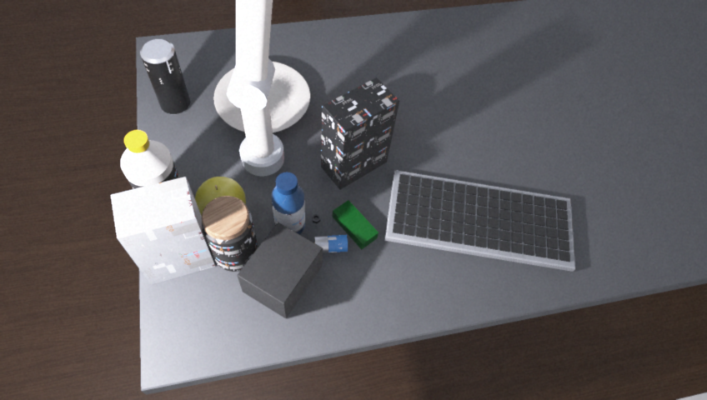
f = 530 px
Question: Estimate, in the real 3D scene, the distance from the can seen at [165, 76] to the battery seen at [332, 243]. I need it in cm. Format: JSON
Answer: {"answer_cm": 38.5}

Question: Tell me the distance from the viewpoint to the can seen at [165, 76]. I need it in cm. Format: JSON
Answer: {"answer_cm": 85.8}

Question: Estimate how far from the lens the spot at pixel [193, 255] is. I need it in cm. Format: JSON
Answer: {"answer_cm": 75.1}

Question: The battery seen at [332, 243] further away than the spot at pixel [496, 82]? Format: JSON
Answer: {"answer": false}

